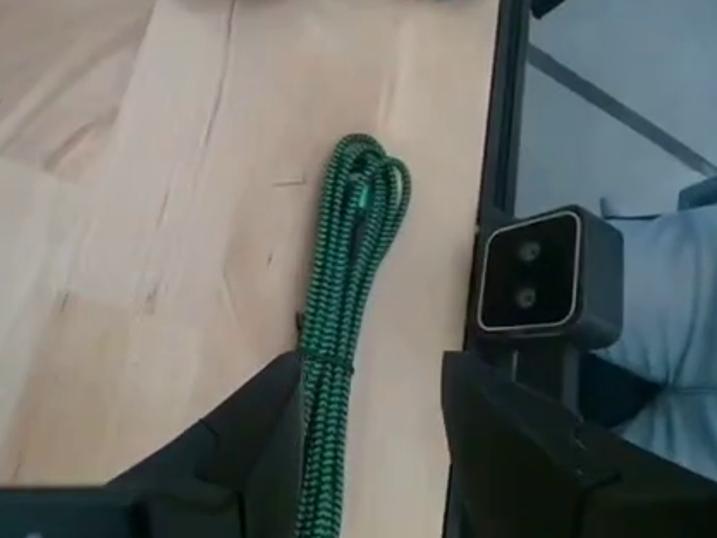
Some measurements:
Q1. How far is the spot at pixel (210, 105) from where the picture was taken?
(A) 9.2 centimeters (B) 4.2 centimeters (C) 19.8 centimeters
A1. C

Q2. For the spot at pixel (26, 356) and the spot at pixel (224, 226), which is farther from the camera?
(A) the spot at pixel (26, 356) (B) the spot at pixel (224, 226)
A2. B

Q3. Can you tell me whether the spot at pixel (597, 85) or the spot at pixel (140, 415) is closer to the camera?
(A) the spot at pixel (597, 85) (B) the spot at pixel (140, 415)
A3. B

